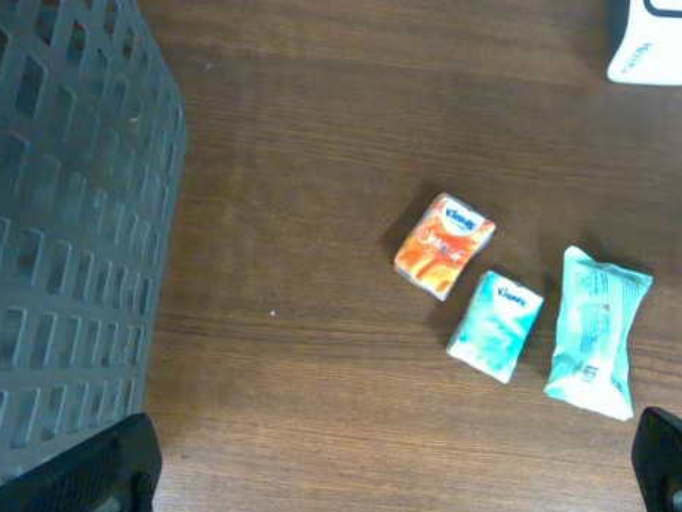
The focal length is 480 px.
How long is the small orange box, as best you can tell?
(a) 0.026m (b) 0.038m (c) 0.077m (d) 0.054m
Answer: c
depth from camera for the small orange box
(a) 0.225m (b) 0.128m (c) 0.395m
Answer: c
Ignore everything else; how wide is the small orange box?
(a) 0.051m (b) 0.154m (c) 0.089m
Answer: a
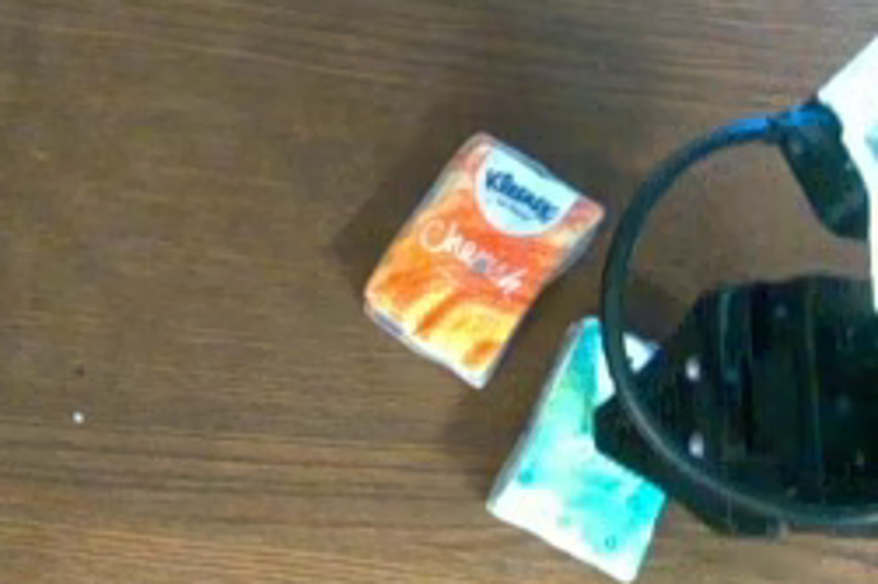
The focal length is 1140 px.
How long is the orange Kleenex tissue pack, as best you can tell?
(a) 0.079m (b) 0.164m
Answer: a
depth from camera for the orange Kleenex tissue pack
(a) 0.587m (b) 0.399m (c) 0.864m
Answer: b
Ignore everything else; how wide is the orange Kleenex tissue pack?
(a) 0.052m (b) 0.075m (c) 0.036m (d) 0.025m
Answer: a
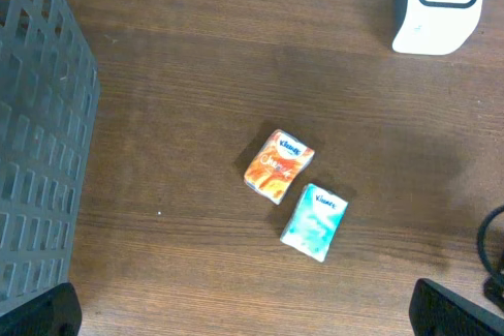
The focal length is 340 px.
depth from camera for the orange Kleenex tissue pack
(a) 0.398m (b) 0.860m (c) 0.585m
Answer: a
